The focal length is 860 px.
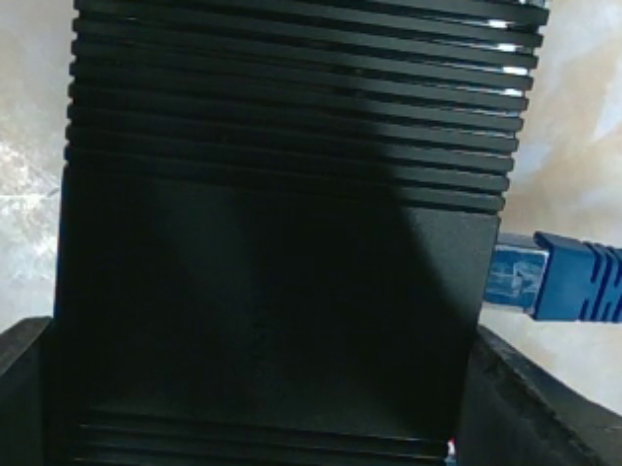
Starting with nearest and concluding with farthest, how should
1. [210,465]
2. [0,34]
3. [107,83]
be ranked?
[107,83] < [210,465] < [0,34]

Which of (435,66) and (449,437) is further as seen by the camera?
(449,437)

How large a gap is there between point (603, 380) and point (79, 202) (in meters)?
0.120

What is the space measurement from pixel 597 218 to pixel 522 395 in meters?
0.070

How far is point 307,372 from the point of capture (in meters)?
0.132

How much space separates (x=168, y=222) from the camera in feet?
0.400

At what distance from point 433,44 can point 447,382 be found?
0.172 ft

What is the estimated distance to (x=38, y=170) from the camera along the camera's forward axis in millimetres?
167

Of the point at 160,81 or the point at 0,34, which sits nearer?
the point at 160,81

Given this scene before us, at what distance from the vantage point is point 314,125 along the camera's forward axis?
4.71 inches

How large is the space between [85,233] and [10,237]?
5.8 centimetres

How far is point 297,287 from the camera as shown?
0.418 feet

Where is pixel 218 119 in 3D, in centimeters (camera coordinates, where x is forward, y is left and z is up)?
(11.8, 1.3, 1.6)

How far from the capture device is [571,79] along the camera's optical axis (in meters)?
0.163

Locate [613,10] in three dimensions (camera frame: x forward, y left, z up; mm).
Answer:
(159, -54, 40)

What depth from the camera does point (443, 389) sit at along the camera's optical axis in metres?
0.136

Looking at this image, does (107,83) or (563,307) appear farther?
(563,307)

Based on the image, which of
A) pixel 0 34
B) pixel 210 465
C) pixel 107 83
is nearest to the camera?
pixel 107 83

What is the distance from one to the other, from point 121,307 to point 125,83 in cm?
3.3

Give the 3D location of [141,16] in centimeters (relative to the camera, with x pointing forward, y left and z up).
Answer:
(11.2, 2.3, 2.9)

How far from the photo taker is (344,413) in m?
0.135

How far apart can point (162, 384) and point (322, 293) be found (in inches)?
1.12

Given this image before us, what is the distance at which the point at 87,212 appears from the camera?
12.1 cm
